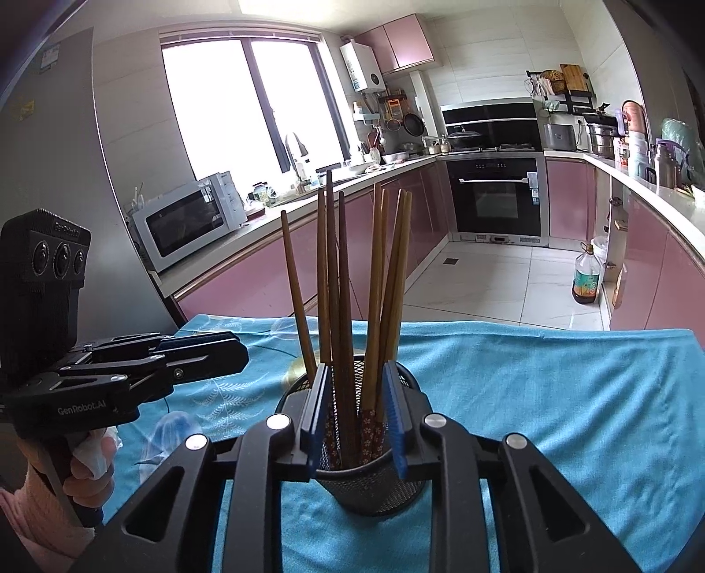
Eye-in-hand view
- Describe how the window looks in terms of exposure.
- The window is overexposed, so it appears almost pure white with no view outside visible.
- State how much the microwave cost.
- Can't tell its price from the photo.
- How far is the microwave at (189, 221) from me, looking through this camera? Tell me briefly.
- Looks like 0.842 meters.
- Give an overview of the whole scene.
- A black mesh holder with several wooden chopsticks stands on a blue cloth in a kitchen, with black gripper jaws in front of it. Another black gripper device is held by a hand on the left. Behind are pink cabinets, a microwave on the counter, an oven and a bright window.
